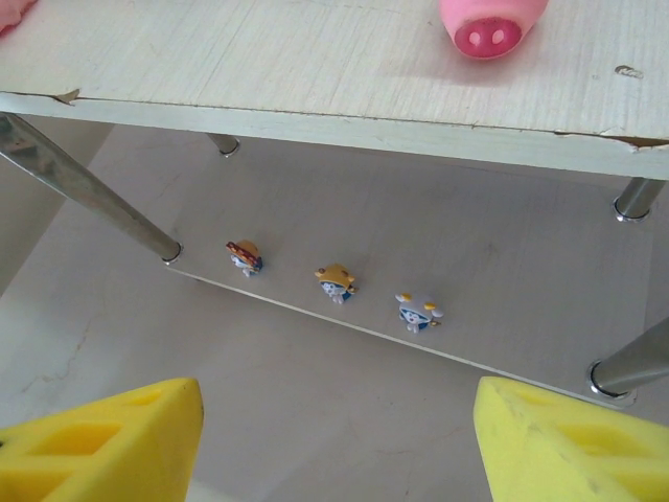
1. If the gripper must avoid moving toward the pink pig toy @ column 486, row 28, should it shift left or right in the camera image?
Left.
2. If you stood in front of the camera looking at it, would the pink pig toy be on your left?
Yes.
